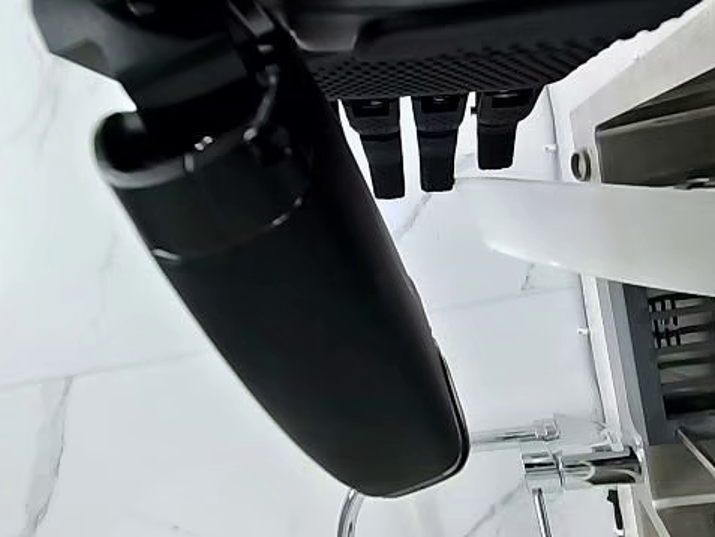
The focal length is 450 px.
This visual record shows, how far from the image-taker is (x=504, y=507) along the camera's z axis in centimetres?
54.7

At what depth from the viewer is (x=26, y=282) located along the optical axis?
616 millimetres

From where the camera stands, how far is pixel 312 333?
65mm

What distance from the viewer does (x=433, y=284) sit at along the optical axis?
1.766 feet

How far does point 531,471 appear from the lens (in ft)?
1.434

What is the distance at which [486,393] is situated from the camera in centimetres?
53.5

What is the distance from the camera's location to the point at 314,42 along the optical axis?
0.195 feet

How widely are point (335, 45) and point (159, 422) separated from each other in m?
0.638

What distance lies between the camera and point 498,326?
523 millimetres

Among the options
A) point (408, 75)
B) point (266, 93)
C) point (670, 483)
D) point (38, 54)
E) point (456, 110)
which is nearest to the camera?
point (266, 93)

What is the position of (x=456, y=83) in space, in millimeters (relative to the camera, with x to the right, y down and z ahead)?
(18, -33, 79)

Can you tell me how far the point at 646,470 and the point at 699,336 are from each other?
130mm

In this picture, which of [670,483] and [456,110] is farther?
[670,483]

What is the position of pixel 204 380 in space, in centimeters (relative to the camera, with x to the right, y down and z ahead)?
(-18.8, 13.8, 58.6)

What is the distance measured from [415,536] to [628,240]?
558mm

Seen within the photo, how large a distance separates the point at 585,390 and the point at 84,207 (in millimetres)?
638

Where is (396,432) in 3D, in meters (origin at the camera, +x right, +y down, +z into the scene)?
(0.007, 0.029, 0.079)

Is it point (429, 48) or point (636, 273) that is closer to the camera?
point (429, 48)

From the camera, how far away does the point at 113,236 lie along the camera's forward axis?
0.583m

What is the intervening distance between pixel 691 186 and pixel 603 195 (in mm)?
211

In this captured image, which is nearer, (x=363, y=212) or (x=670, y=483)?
(x=363, y=212)

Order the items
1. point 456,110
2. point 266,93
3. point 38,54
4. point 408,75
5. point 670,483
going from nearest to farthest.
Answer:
point 266,93 → point 408,75 → point 456,110 → point 670,483 → point 38,54

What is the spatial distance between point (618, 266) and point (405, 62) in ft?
0.384
